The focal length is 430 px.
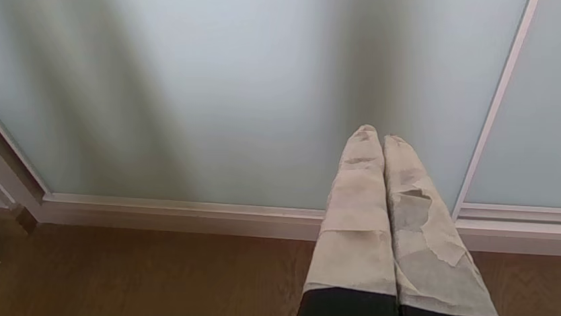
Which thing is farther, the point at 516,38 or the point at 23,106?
the point at 23,106

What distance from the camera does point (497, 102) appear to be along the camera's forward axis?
0.564 metres

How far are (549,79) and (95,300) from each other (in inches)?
32.14

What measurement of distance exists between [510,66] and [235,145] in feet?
1.394

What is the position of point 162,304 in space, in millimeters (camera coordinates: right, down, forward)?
(-208, 260, 795)

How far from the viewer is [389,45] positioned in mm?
536

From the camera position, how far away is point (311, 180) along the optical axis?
75.0cm

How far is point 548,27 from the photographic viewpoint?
1.575ft

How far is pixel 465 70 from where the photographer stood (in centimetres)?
54.2

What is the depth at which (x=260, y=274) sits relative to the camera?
81.7cm

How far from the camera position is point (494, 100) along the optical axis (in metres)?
0.563

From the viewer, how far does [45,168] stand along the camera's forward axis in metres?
0.835

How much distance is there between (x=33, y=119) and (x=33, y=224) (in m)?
0.282

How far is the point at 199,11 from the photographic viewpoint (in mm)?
551

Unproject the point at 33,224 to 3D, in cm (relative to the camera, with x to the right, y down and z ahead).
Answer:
(-48.7, 13.4, 92.3)

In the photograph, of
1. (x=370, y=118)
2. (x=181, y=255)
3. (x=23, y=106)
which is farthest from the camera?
(x=181, y=255)

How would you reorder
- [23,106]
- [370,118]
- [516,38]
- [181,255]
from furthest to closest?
1. [181,255]
2. [23,106]
3. [370,118]
4. [516,38]

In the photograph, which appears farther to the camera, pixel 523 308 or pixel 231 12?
pixel 523 308

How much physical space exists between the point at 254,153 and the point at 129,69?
22.0cm

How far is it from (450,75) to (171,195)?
546mm

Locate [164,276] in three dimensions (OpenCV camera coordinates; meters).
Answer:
(-0.213, 0.221, 0.832)

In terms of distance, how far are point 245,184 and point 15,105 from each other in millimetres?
373

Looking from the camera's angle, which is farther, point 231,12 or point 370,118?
point 370,118
